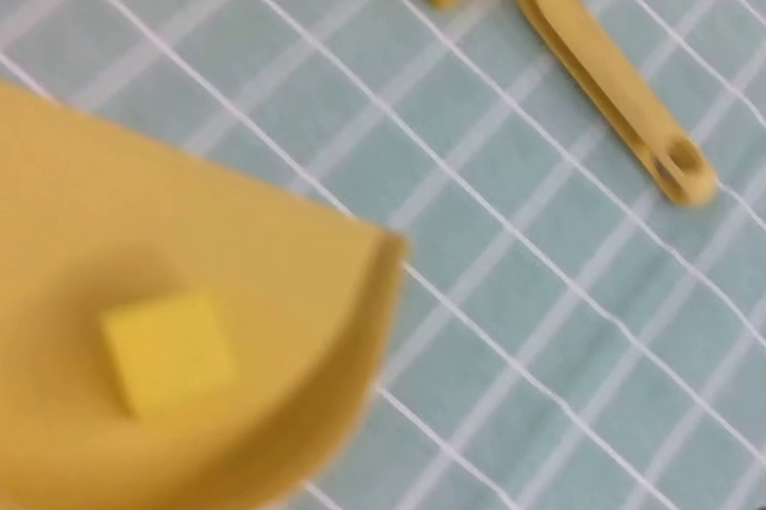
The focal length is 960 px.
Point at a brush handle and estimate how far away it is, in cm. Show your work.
Pixel: (562, 19)
Endpoints: (584, 90), (627, 59)
Size in pixels = sqrt((627 - 584)**2 + (90 - 59)**2) = 53 px
Physical size ~ 2.3 cm
Distance from the camera = focal length * physical size / size in pixels = 960 * 2.3 / 53 = 41.7 cm
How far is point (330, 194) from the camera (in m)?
0.40
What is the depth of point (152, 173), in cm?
37.1
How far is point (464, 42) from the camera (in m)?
0.43
